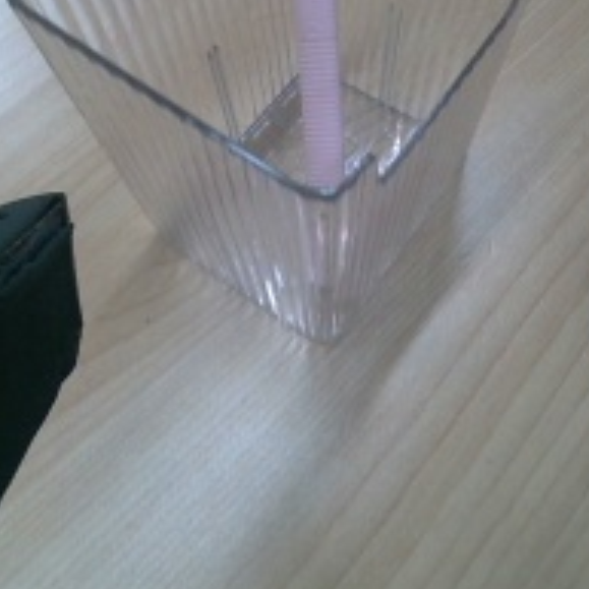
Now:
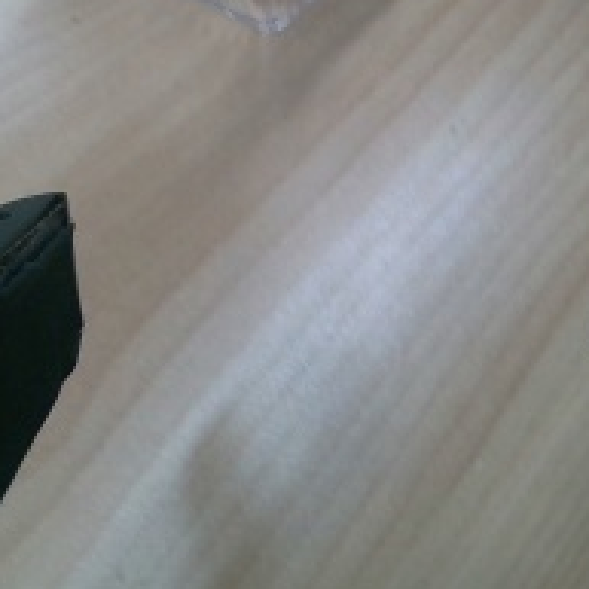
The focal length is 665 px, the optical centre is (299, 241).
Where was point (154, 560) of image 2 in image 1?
out of view
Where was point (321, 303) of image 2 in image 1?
out of view
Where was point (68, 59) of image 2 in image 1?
[144, 365]
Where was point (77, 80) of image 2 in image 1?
[154, 390]
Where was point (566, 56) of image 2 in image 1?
[586, 383]
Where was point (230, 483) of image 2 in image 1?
out of view
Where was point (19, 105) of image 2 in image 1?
[103, 416]
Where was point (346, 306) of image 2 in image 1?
out of view
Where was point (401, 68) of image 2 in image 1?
[442, 391]
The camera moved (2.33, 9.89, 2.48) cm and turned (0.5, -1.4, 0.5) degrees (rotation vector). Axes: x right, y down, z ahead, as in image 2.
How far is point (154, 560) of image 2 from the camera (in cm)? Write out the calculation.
In image 1: out of view, so can't triangulate
Depth ~ 13.3 cm
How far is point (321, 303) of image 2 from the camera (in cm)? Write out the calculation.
In image 1: out of view, so can't triangulate
Depth ~ 15.7 cm
